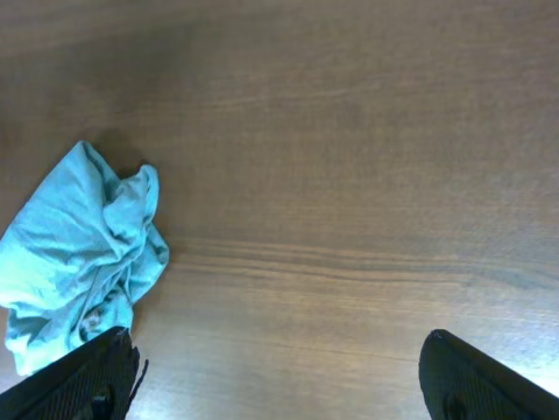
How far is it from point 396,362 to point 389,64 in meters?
0.274

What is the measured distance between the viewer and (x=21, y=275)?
433 millimetres

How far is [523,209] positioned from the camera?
0.318 metres

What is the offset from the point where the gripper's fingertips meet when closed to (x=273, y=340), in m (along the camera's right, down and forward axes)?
(-0.006, 0.097, 0.289)

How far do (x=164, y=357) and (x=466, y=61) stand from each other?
42.5 centimetres

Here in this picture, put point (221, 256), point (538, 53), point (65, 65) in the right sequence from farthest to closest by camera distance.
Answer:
point (65, 65) → point (221, 256) → point (538, 53)

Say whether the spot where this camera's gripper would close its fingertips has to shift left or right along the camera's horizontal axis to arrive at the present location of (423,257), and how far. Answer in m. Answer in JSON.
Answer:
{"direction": "right", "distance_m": 0.131}

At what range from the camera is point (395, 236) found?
348 millimetres

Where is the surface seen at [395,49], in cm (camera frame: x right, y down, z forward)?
(10.7, -14.7, 34.6)

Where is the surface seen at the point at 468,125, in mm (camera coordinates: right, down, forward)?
(165, -74, 329)

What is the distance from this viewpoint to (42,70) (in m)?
0.468

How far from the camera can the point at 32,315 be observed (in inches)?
17.64

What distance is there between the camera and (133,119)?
0.429 m

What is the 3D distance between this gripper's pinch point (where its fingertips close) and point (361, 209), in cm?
27.5

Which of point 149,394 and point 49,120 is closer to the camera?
point 149,394

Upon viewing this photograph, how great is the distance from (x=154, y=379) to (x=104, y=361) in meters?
0.396

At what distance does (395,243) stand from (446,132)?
0.108 metres

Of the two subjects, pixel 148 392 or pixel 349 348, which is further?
pixel 148 392

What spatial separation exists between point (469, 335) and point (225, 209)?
0.258 meters

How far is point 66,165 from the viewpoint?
1.356 feet

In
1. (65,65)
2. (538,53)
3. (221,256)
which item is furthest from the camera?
(65,65)

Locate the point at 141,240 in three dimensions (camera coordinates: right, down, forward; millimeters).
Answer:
(-149, 33, 406)

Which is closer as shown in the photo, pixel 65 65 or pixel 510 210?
pixel 510 210

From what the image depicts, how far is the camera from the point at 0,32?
487mm

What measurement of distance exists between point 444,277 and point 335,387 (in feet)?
0.487

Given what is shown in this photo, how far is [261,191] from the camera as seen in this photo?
0.385 metres

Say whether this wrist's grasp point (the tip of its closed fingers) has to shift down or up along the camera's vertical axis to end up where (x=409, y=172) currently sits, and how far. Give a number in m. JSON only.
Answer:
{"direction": "up", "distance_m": 0.069}
